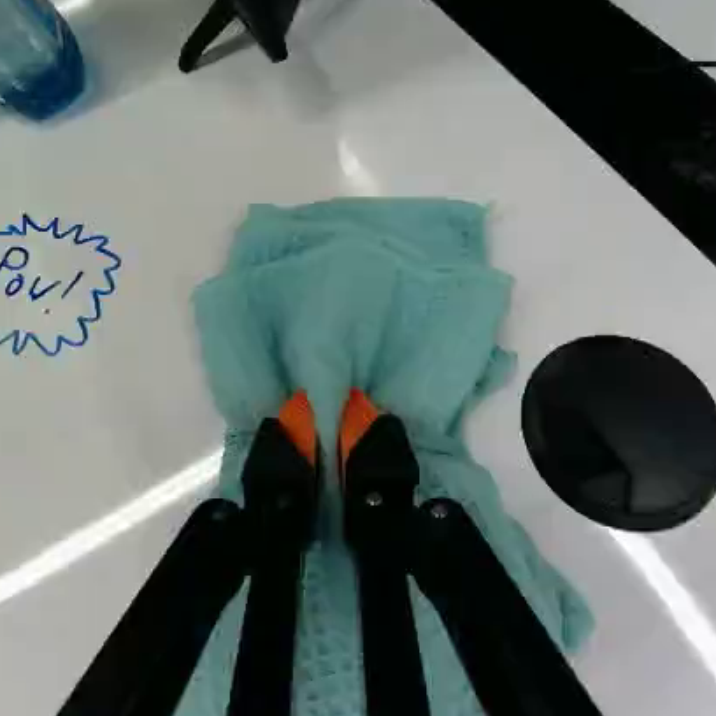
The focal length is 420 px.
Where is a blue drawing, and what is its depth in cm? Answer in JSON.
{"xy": [35, 281], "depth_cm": 25.6}
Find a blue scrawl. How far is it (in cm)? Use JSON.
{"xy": [20, 337], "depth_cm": 24.5}
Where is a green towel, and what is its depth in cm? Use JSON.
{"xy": [379, 297], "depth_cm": 20.5}
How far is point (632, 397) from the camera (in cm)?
19.8
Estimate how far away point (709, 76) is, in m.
0.243
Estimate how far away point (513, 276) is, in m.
0.224
